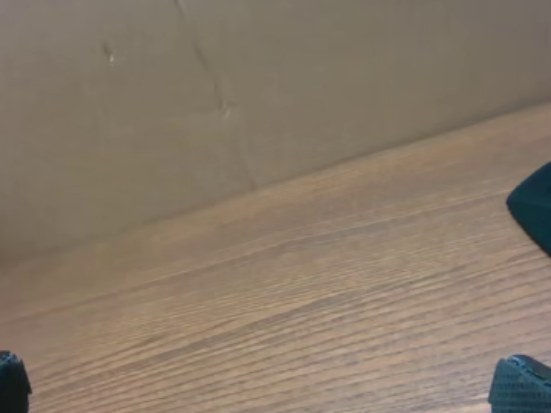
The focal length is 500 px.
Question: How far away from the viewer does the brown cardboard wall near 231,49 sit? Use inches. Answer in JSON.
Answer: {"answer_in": 22.0}

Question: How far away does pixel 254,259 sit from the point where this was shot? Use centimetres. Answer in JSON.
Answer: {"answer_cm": 50.2}

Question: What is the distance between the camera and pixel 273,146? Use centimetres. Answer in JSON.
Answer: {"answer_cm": 62.1}

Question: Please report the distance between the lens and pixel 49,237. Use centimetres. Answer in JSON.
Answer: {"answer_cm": 71.0}

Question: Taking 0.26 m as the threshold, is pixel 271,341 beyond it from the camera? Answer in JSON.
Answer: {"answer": true}

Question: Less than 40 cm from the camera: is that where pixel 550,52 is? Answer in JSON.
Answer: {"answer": false}

